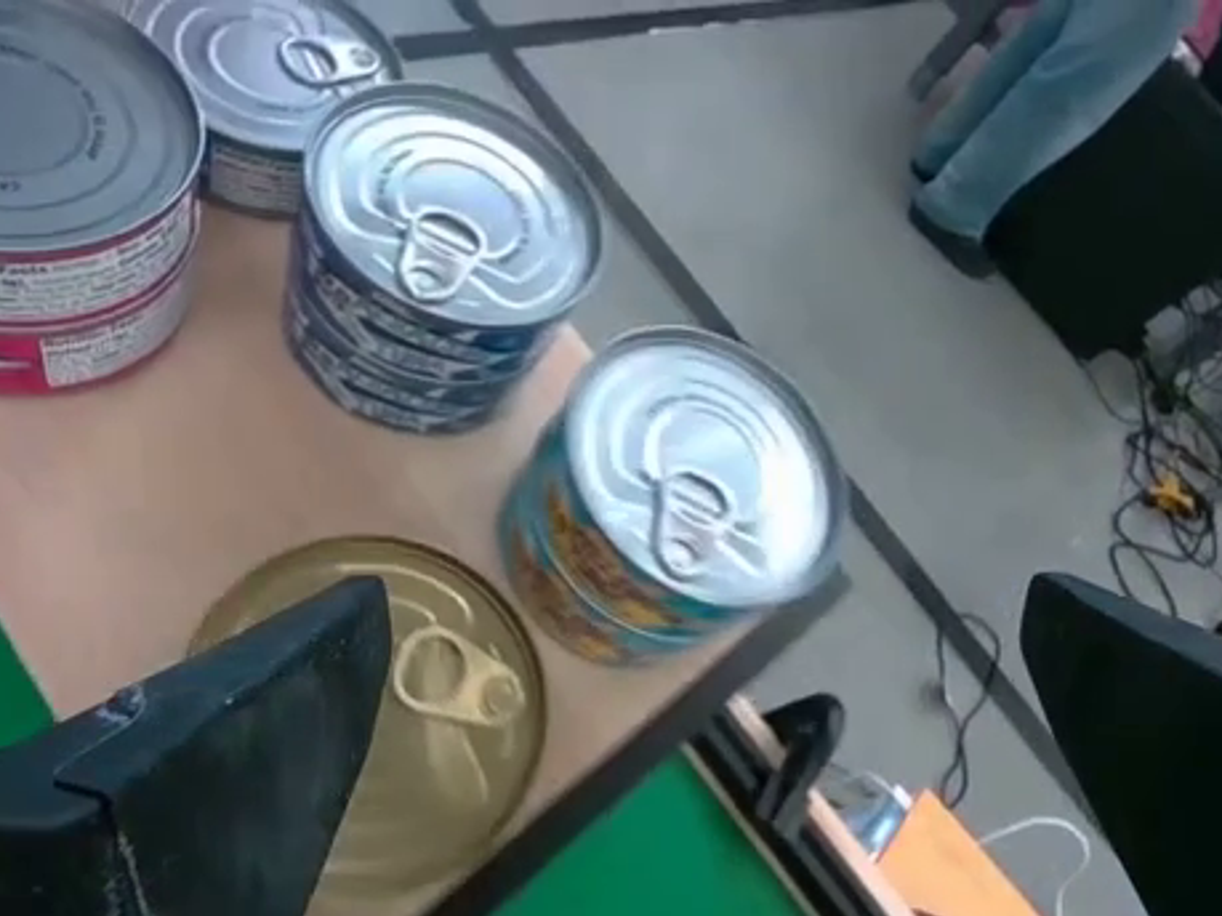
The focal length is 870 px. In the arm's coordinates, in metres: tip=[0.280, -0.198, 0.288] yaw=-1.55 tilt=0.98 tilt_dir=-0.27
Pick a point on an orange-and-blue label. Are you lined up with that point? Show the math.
Orange-and-blue label: pixel (589, 565)
Spot straight below the gripper: (490, 809)
Gap right in the image ≈ 0.016 m
Gap up in the image ≈ 0.060 m
Image right, in the arm's axes = (cos(yaw), sin(yaw)) = (cos(-1.55), sin(-1.55)) = (0.021, -1.000)
Image up, in the arm's axes = (-sin(yaw), cos(yaw)) = (1.000, 0.021)
Move = gap right × image right + gap up × image up = 0.016 × (0.021, -1.000) + 0.060 × (1.000, 0.021) = (0.060, -0.015) m
Goal = tip + move = (0.280, -0.198) + (0.060, -0.015) = (0.340, -0.213) m
Length of the move = √(0.060² + (-0.015)²) = 0.062 m
Lined up (within 0.02 m)? 0.062 ≥ 0.02, so no
